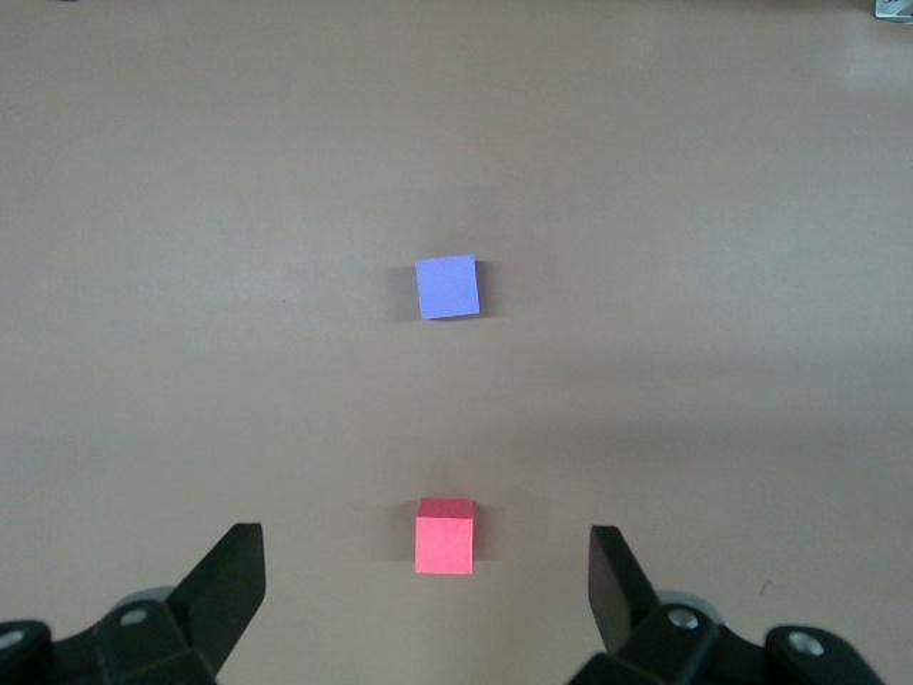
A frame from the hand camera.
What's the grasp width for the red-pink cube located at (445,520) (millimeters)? That'd be about 57 millimeters.
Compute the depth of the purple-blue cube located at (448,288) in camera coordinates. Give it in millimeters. Close to 568 millimeters.
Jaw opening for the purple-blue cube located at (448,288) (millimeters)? Maybe 61 millimeters.
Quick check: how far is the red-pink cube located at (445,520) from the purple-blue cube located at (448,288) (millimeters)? The distance is about 242 millimeters.
